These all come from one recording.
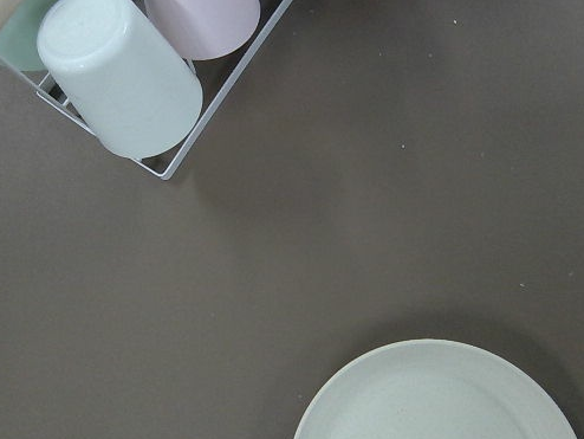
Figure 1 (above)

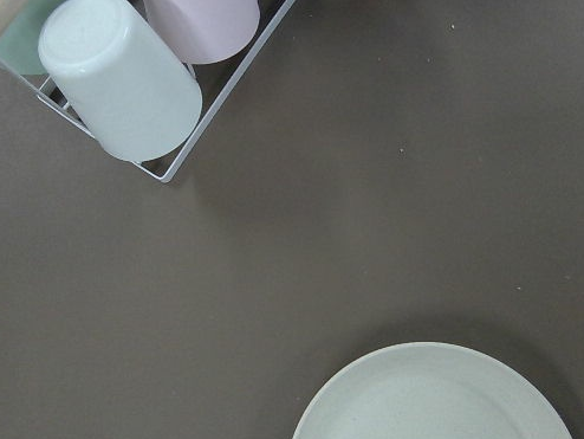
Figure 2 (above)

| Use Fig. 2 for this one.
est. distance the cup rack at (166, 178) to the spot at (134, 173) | 3 cm |
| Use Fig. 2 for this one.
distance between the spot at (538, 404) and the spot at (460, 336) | 7 cm |
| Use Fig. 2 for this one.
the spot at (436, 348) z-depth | 39 cm |
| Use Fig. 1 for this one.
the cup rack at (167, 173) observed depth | 43 cm |
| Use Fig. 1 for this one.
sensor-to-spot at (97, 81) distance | 29 cm |
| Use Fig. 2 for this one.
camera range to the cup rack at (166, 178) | 44 cm |
